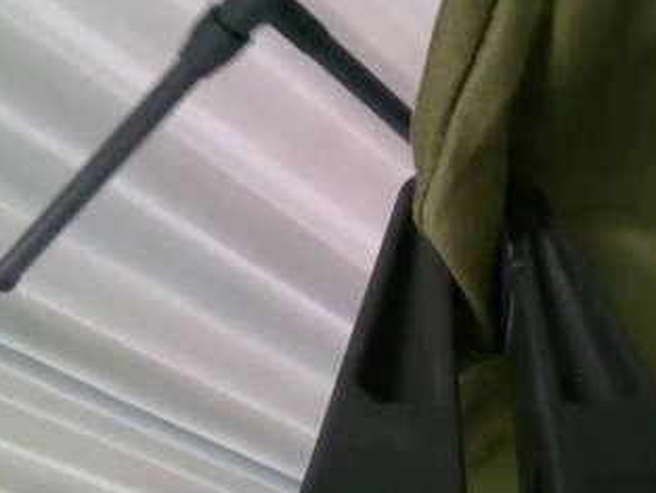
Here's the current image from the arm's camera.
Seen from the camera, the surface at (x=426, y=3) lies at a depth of 1093 mm.
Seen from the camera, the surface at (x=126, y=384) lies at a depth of 1624 mm.
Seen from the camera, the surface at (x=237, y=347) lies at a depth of 1560 mm.
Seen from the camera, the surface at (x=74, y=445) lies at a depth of 1756 mm.
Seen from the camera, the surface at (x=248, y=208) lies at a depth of 1342 mm.
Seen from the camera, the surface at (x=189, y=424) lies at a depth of 1721 mm.
